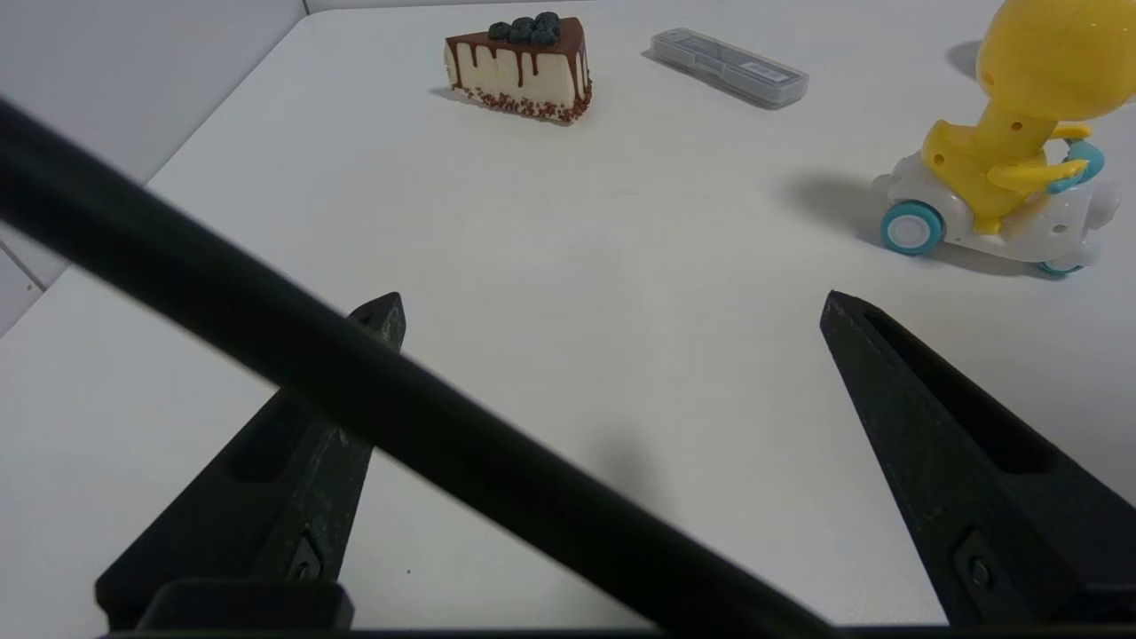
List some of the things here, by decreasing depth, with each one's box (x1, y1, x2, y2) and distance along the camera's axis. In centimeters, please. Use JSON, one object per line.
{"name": "gray plastic case", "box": [651, 28, 809, 108], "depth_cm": 37.0}
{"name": "chocolate cake slice", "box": [445, 12, 592, 122], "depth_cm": 35.4}
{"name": "yellow duck toy", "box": [920, 0, 1136, 234], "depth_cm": 19.6}

